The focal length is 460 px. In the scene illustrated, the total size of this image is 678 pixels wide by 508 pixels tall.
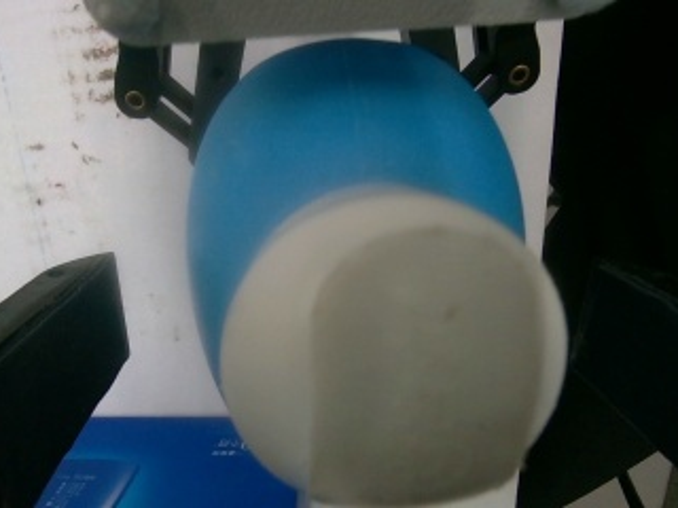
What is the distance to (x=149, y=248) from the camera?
268 mm

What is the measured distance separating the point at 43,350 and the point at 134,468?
0.747 feet

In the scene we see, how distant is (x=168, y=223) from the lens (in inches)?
10.40

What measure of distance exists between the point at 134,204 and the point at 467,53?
20.1 centimetres

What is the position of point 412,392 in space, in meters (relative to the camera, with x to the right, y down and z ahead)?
(0.010, 0.020, 0.066)

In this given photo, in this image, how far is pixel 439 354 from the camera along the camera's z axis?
6.7cm

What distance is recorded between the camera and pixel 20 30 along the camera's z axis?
0.233 m

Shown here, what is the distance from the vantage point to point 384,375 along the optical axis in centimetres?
6.6

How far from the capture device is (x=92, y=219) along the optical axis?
10.32 inches

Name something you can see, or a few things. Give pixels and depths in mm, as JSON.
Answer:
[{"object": "white cap", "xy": [405, 350], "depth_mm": 67}]

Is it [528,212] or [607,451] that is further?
[607,451]

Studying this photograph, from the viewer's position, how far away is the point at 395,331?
0.067 m

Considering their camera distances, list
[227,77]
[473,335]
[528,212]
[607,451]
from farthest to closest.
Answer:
[607,451] > [528,212] > [227,77] > [473,335]

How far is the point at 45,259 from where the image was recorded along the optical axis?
0.268m

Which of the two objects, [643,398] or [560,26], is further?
[560,26]

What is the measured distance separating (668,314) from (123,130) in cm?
25.7

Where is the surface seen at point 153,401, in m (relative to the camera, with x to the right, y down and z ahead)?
(-0.124, 0.098, 0.297)

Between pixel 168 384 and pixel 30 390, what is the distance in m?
0.248
